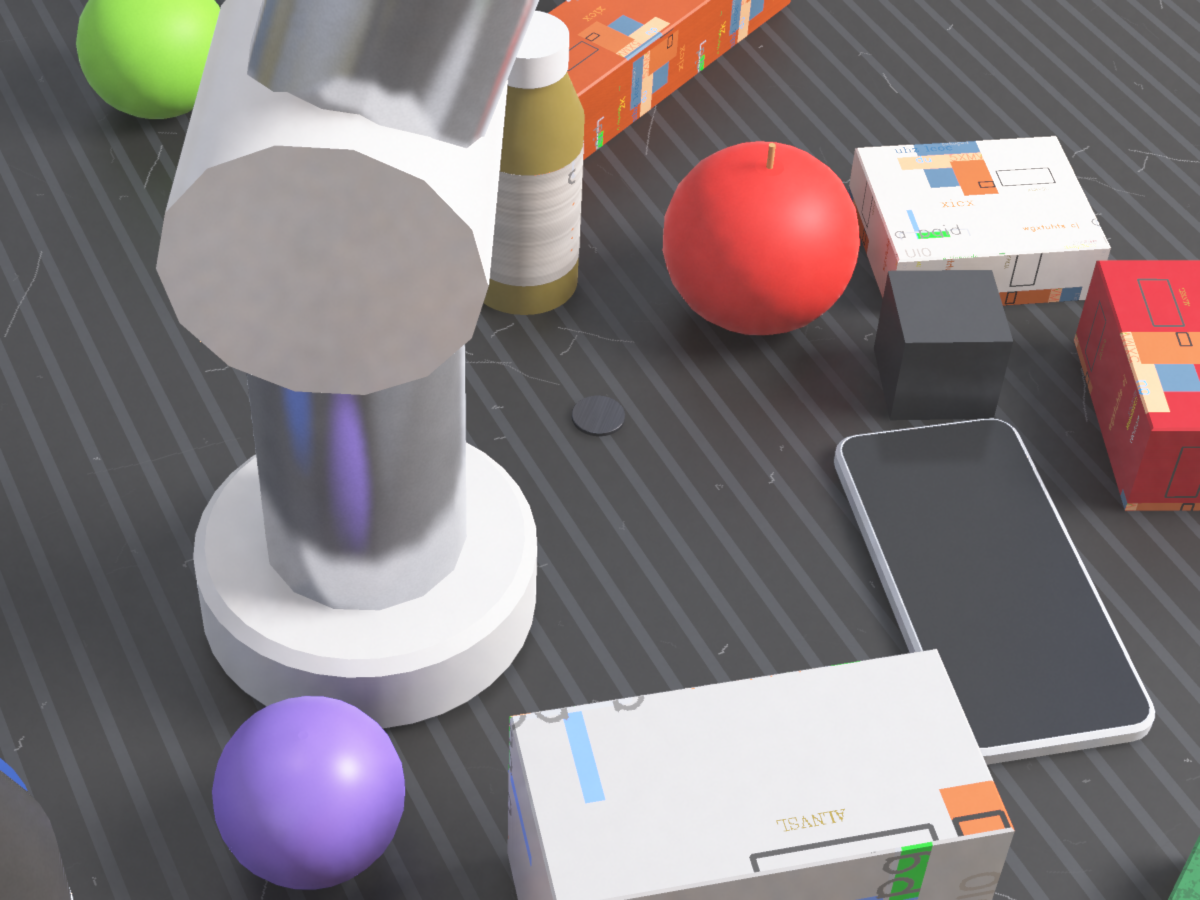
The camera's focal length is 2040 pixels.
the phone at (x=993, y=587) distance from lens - 70.0 centimeters
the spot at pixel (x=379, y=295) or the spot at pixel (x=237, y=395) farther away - the spot at pixel (x=237, y=395)
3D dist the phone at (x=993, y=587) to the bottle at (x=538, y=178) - 22.2 centimeters
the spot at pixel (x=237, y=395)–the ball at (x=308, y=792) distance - 22.4 centimeters
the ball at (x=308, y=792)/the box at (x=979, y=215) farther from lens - the box
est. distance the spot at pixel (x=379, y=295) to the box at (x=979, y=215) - 35.0 centimeters
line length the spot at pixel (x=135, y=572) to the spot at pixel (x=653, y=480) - 18.6 centimeters
